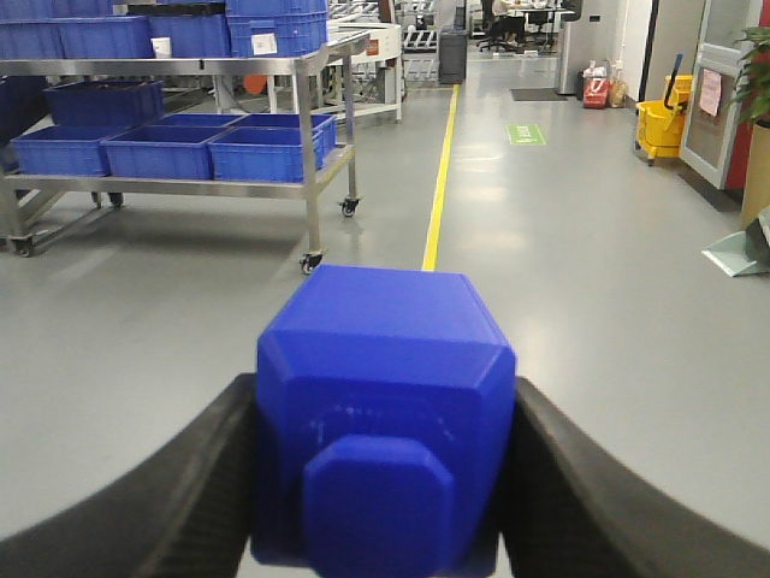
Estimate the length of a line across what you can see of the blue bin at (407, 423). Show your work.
Real span ≈ 4.2 cm
Edge pixels: (259, 419), (509, 427)
Span in pixels = √((509 − 259)² + (427 − 419)²) = 250 px
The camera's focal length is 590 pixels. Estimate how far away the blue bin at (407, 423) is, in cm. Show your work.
Distance from the camera = focal length × real span / span in pixels = 590 × 4.2 / 250 = 9.9 cm
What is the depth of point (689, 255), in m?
2.621
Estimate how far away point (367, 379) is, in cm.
9.3
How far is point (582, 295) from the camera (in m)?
2.321
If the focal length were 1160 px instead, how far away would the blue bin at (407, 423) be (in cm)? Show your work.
Distance from the camera = focal length × real span / span in pixels = 1160 × 4.2 / 250 = 19.5 cm
